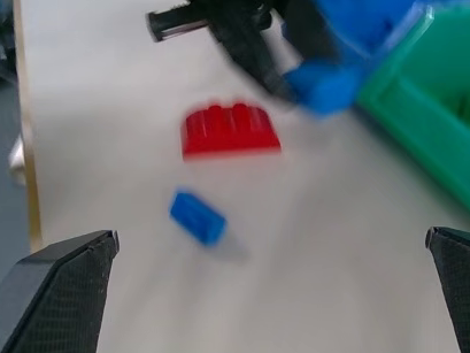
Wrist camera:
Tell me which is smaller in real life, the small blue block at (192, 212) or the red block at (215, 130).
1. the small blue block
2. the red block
1.
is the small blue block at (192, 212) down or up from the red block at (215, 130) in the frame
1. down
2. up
1.
